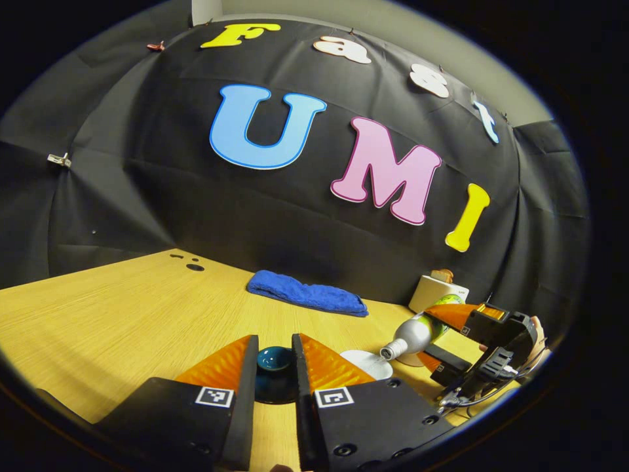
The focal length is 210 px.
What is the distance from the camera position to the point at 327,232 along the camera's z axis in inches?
27.41

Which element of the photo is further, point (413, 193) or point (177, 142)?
point (413, 193)

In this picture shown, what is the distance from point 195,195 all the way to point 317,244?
442 mm

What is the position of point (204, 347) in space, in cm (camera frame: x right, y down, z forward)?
(-13.9, 16.9, 21.7)

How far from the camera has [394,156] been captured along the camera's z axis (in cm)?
66.0

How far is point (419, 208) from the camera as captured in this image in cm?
71.1

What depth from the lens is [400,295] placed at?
79.9cm

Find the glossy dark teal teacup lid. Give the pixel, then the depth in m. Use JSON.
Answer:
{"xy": [274, 359], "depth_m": 0.103}

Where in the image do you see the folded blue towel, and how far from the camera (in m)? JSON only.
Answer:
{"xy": [307, 296], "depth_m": 0.579}

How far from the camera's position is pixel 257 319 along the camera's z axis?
370 millimetres

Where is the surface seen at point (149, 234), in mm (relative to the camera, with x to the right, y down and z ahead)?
(-570, -11, 578)

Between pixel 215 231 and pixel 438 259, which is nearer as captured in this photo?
pixel 215 231

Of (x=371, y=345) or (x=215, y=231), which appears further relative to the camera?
(x=215, y=231)

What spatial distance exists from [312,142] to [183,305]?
24.18 inches

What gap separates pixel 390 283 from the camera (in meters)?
0.776

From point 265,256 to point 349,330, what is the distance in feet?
1.306

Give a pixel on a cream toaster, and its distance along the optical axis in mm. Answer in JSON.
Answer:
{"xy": [437, 295], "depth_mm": 673}

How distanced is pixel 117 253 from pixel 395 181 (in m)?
1.006

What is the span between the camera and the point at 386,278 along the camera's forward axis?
2.522ft

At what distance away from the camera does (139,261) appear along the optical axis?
1.339 feet
